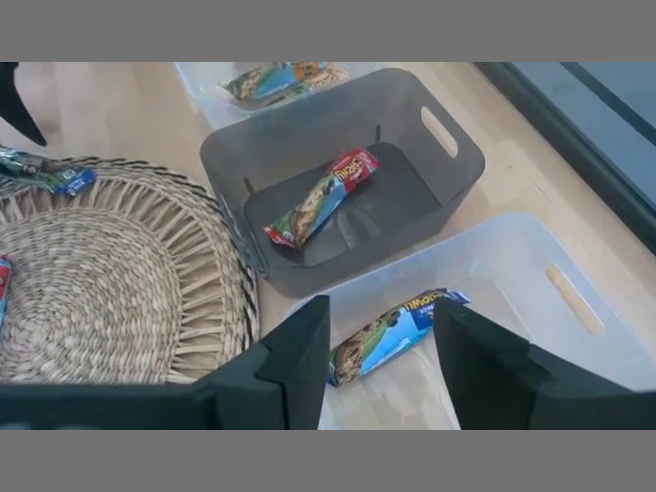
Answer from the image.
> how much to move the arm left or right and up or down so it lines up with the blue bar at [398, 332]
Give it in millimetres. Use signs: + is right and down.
28, 90
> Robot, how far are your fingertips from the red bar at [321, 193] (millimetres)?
238
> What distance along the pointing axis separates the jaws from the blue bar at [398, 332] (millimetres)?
141
